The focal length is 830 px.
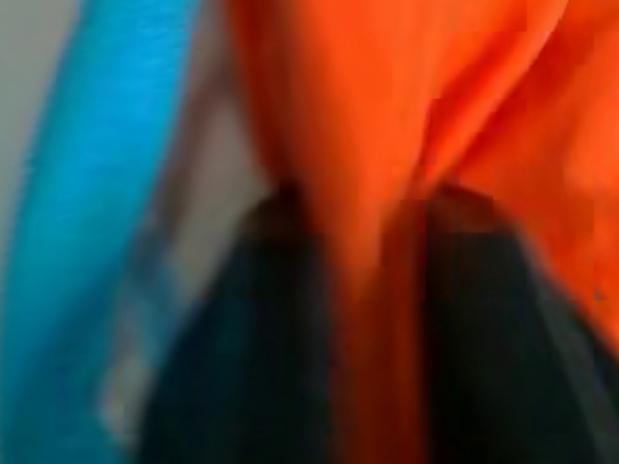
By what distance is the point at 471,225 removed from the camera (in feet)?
0.258

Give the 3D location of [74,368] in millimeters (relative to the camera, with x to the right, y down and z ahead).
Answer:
(-22, 13, 80)

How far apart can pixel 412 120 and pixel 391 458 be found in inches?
1.35

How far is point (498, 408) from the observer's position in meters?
0.066

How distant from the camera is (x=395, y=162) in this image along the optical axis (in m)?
0.085

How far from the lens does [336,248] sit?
8.2 cm

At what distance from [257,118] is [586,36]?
0.164ft

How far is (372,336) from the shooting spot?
84 millimetres

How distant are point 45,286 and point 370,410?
33mm

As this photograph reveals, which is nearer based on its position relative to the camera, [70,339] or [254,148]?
[70,339]

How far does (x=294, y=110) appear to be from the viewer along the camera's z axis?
8.6 centimetres

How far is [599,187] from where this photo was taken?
106mm

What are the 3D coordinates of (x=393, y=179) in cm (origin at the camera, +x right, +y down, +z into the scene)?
(0.9, -0.6, 8.5)

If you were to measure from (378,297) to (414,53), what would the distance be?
0.027 meters

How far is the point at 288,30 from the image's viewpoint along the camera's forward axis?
0.276ft

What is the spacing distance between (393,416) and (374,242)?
0.056 ft

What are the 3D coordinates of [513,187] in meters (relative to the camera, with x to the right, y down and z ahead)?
(0.026, -0.006, 0.104)

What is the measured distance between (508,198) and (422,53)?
0.024 meters

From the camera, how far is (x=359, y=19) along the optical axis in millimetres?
84
